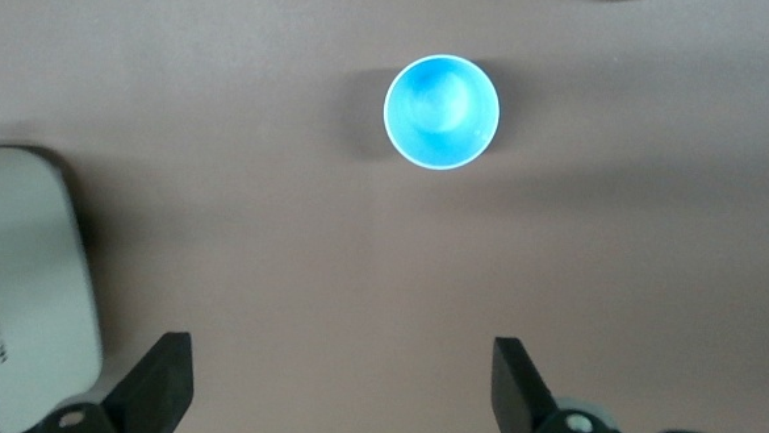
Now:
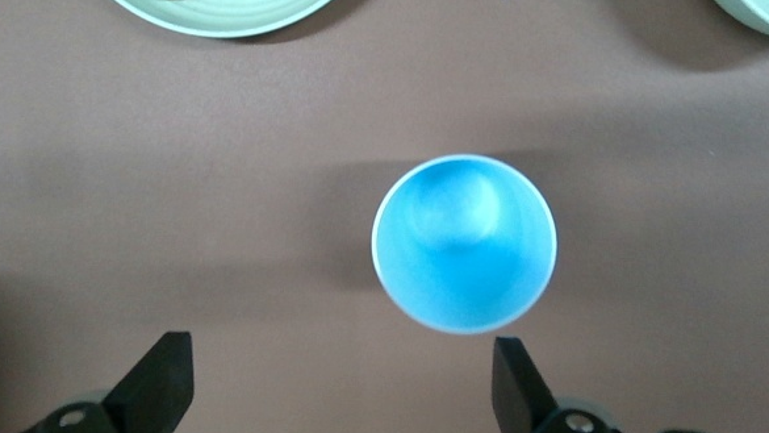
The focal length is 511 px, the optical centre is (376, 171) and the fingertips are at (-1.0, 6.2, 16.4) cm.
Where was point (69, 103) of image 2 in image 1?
[158, 29]
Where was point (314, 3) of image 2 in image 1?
out of view
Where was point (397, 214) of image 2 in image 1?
[398, 103]
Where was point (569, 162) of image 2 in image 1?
[518, 67]
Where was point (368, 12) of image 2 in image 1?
out of view
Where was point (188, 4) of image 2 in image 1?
out of view
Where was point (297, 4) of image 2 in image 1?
out of view
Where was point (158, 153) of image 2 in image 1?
[225, 66]
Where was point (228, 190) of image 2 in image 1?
[277, 91]
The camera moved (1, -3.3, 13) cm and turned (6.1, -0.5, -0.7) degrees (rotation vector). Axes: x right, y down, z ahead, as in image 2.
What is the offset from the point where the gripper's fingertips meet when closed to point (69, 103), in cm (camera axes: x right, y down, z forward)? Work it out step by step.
In image 1: (158, 29)
Lens distortion: small
Without the rotation = (158, 29) rotated by (-6.1, 0.5, 0.7) degrees = (170, 84)
Disparity in x = 170 - 69 = 101 px
Pixels from centre = 170 - 376 = -206 px
Depth = (focal length * move right - pixels from centre * move ahead) / disparity = (511 * 1 - (-206) * 13) / 101 = (511 - (-2678)) / 101 = 3189 / 101 = 31.6 cm
Right of the camera ~ -19.2 cm
Down from the camera ~ -4.3 cm
From the fingertips = (right, down, depth) - fingertips = (-19.2, -4.3, 31.6) - (-1.0, 6.2, 16.4) = (-18.2, -10.5, 15.2) cm
If I closed now, would that point be between the fingertips? no
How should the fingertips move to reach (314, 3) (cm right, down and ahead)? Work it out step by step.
In image 1: out of view, so can't triangulate
Depth by eye ~ 26.5 cm
Right of the camera = (x - centre x) * depth / focal length = (314 - 376) * 26.5 / 511 = -3.2 cm
Down from the camera = (y - centre y) * depth / focal length = (3 - 171) * 26.5 / 511 = -8.7 cm
From the fingertips = (right, down, depth) - fingertips = (-3.2, -8.7, 26.5) - (-1.0, 6.2, 16.4) = (-2.2, -14.9, 10.1) cm
If I closed now, would that point be between the fingertips? no
